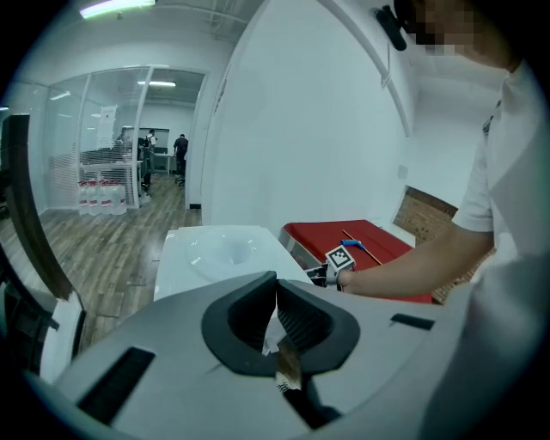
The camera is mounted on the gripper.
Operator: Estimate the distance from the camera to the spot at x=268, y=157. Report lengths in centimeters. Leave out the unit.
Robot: 50.4
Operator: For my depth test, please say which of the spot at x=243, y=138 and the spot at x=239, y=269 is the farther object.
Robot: spot at x=243, y=138
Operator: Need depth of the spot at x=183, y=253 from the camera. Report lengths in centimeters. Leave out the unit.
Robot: 21.9
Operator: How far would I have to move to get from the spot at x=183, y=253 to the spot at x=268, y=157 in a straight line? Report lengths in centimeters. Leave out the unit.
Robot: 45.0
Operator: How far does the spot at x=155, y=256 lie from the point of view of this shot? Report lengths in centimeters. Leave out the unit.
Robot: 103.8
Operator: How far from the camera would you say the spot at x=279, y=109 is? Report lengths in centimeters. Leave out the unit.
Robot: 42.8
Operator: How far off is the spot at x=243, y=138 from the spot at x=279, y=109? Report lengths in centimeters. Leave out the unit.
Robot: 19.4
